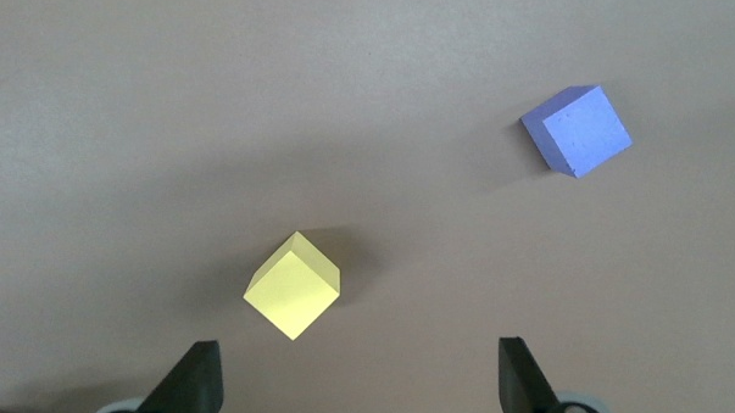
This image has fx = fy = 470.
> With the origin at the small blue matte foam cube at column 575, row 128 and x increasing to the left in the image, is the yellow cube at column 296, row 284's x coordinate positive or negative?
positive
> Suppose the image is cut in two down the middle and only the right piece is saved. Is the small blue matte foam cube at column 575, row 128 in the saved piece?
yes
